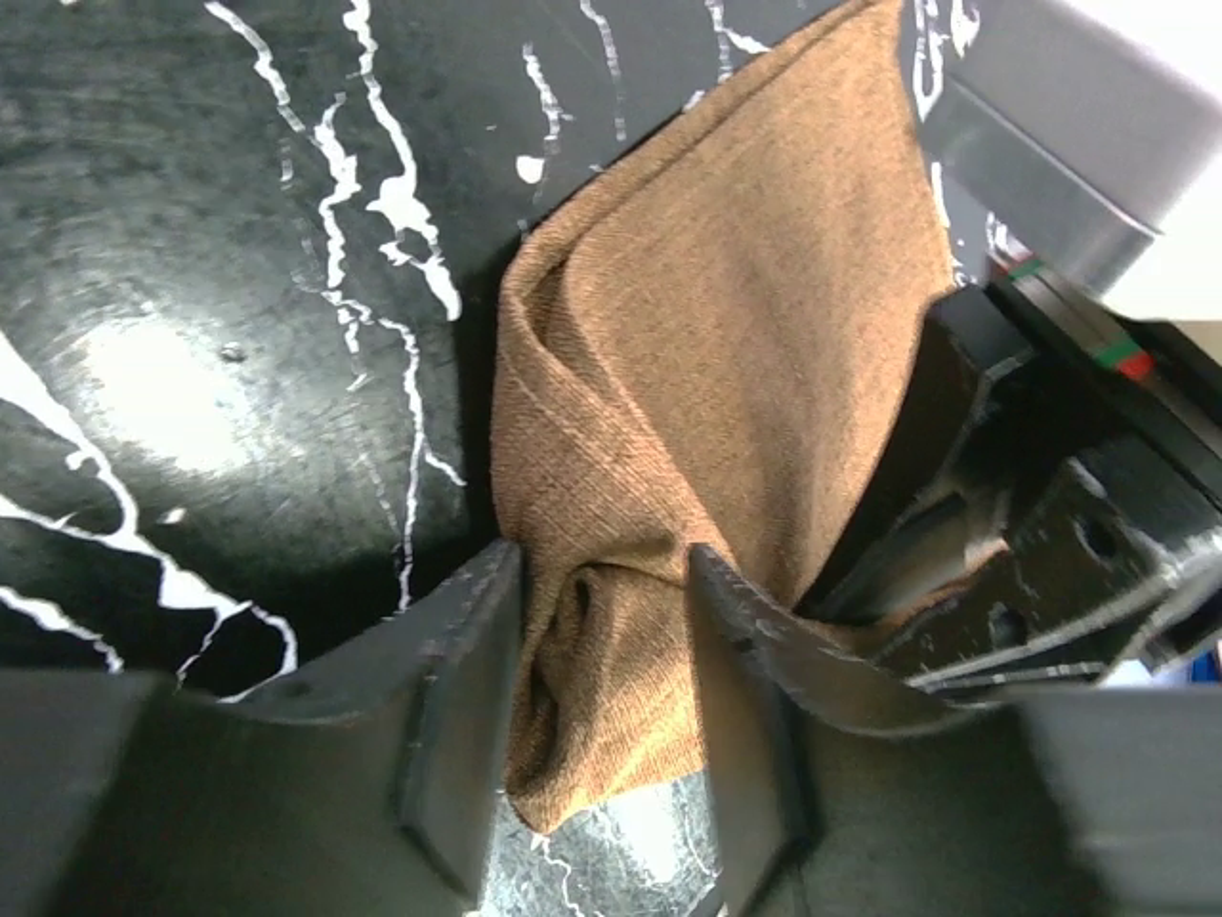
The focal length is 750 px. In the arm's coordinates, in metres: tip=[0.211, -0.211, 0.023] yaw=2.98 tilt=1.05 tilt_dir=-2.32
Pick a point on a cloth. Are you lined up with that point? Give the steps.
Cloth: at (711, 316)
Spot straight below the gripper: (604, 562)
Error right in the picture: about 0.045 m
Error up in the picture: about 0.054 m
Picture right, in the arm's axes = (cos(yaw), sin(yaw)) = (cos(2.98), sin(2.98)) = (-0.987, 0.161)
Picture up, in the arm's axes = (-sin(yaw), cos(yaw)) = (-0.161, -0.987)
Move = error right * picture right + error up * picture up = 0.045 * (-0.987, 0.161) + 0.054 * (-0.161, -0.987) = (-0.053, -0.046) m
Target = tip + move = (0.211, -0.211) + (-0.053, -0.046) = (0.158, -0.257) m
Distance to move = sqrt((-0.053)^2 + (-0.046)^2) = 0.070 m
Lined up (within 0.02 m)? 0.070 >= 0.02, so no
